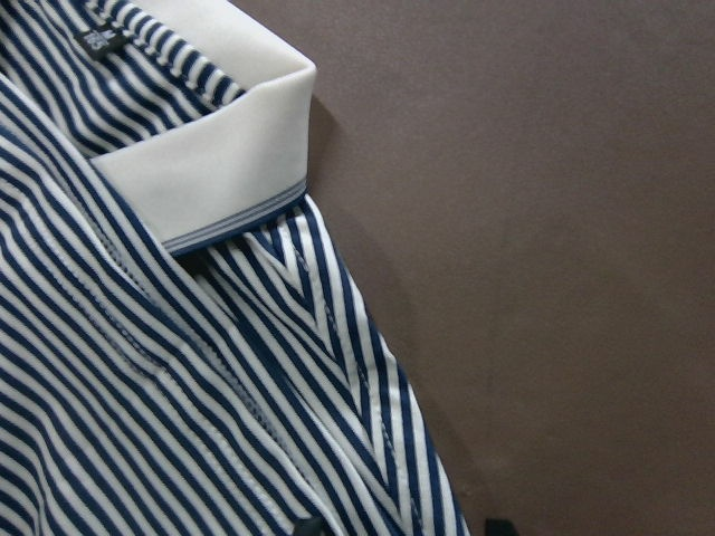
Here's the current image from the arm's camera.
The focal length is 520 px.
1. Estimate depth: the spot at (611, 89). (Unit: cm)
about 15.7 cm
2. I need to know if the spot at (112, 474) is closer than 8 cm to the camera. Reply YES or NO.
NO
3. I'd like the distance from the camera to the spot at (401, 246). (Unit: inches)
about 6.4 in
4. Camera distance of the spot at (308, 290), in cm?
about 15.0 cm
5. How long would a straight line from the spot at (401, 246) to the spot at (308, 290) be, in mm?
about 33 mm
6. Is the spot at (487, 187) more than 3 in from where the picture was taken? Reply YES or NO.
YES
